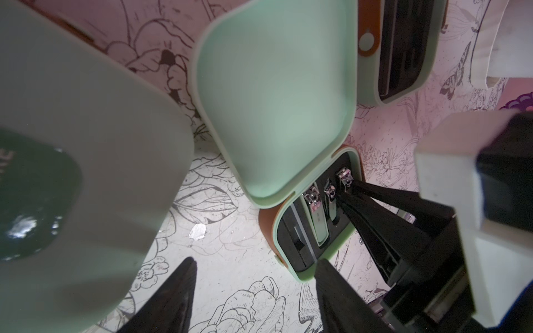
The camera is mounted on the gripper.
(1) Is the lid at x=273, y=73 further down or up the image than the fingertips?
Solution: up
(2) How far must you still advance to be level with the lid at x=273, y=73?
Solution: 59 mm
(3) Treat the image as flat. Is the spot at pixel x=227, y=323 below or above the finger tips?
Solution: below
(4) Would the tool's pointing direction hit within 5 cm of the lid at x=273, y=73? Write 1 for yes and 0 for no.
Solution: 0
